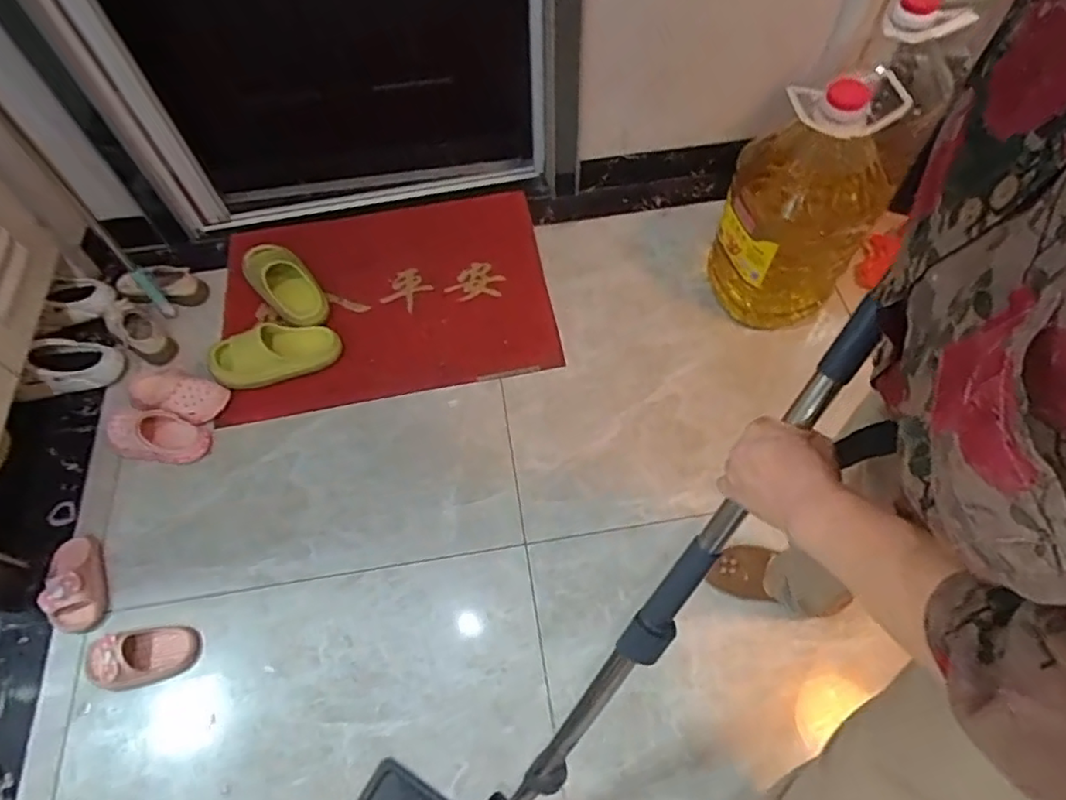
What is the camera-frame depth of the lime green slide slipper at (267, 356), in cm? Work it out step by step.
Opposite edges: (210, 371), (337, 333)
Real size across the line of sight ≈ 28.7 cm
Size in pixels = sqrt((337 - 210)^2 + (371 - 333)^2) = 133 px
Focal length ≈ 610 px
Depth = focal length * real size / size in pixels = 610 * 28.7 / 133 = 131.6 cm
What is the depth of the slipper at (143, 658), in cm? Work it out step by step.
Opposite edges: (85, 667), (201, 649)
Real size across the line of sight ≈ 19.4 cm
Size in pixels = sqrt((201 - 85)^2 + (667 - 649)^2) = 117 px
Depth = focal length * real size / size in pixels = 610 * 19.4 / 117 = 101.1 cm
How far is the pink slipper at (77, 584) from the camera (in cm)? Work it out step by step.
Opposite edges: (73, 537), (72, 633)
Real size across the line of sight ≈ 16.8 cm
Size in pixels = sqrt((73 - 72)^2 + (633 - 537)^2) = 96 px
Depth = focal length * real size / size in pixels = 610 * 16.8 / 96 = 106.8 cm
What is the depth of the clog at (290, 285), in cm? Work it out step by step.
Opposite edges: (254, 246), (319, 325)
Real size across the line of sight ≈ 23.5 cm
Size in pixels = sqrt((319 - 254)^2 + (325 - 246)^2) = 102 px
Depth = focal length * real size / size in pixels = 610 * 23.5 / 102 = 140.5 cm
